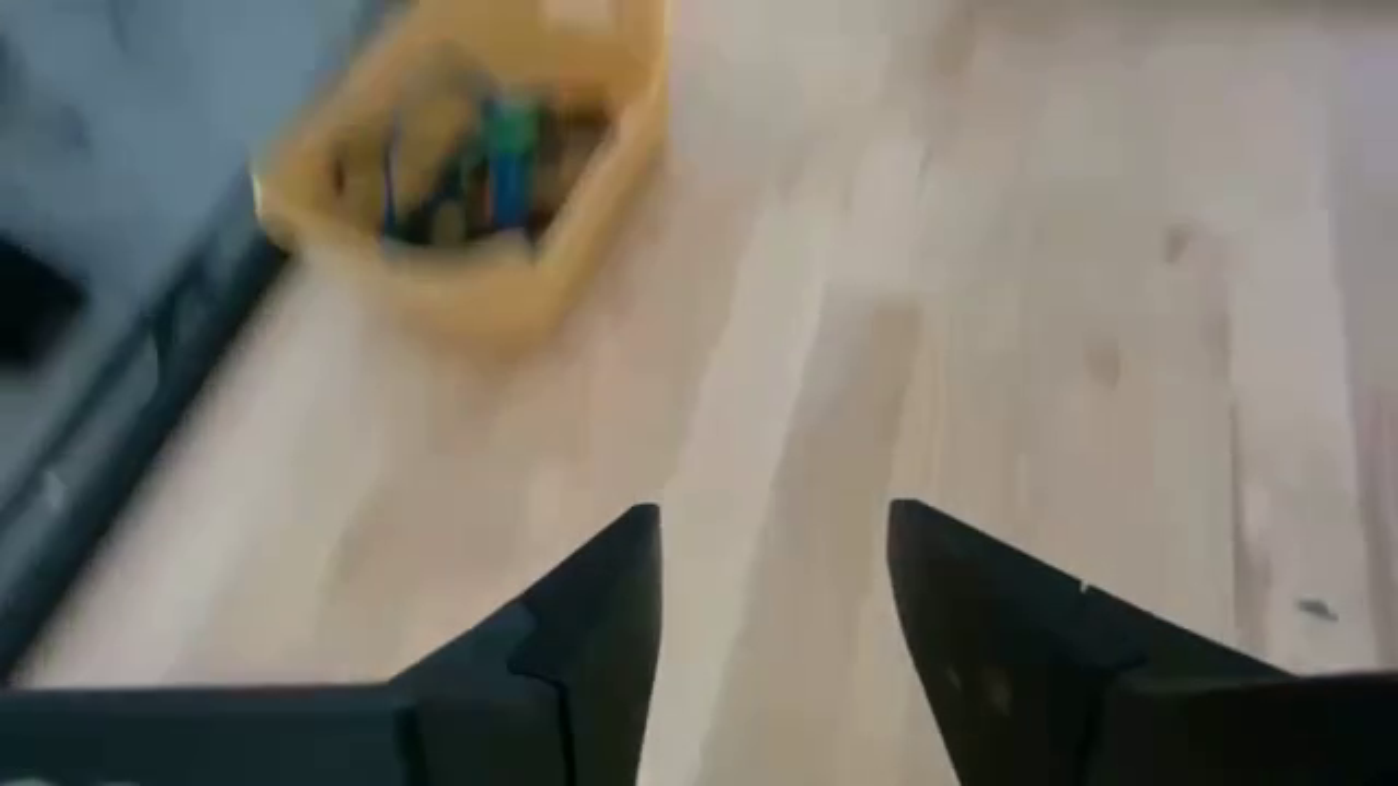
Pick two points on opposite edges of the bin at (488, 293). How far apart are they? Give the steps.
Physical size ≈ 15.1 cm
Opposite edges: (357, 62), (623, 209)
Size in pixels = √((623 − 357)² + (209 − 62)²) = 304 px
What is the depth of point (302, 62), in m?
1.82
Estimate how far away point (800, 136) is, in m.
0.41
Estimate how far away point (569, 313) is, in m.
0.37
